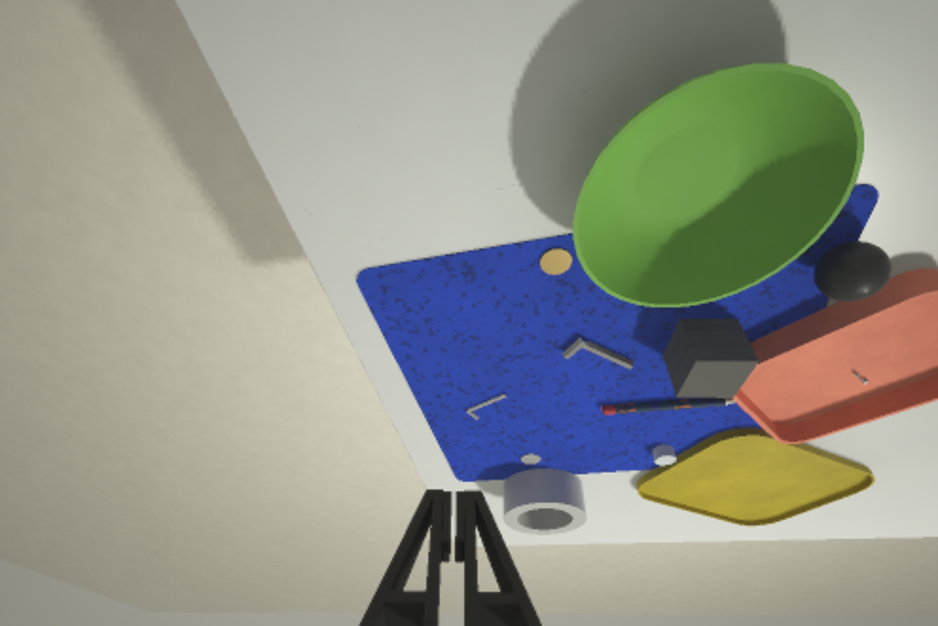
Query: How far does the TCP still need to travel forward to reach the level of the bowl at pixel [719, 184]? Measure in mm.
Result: 248 mm
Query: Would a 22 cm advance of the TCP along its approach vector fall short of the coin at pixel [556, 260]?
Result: yes
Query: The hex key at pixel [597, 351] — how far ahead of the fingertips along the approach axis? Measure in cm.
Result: 30.6 cm
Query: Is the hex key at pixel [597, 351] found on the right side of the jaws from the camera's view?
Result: yes
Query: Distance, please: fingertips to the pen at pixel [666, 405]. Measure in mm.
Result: 442 mm
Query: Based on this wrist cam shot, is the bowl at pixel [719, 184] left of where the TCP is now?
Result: no
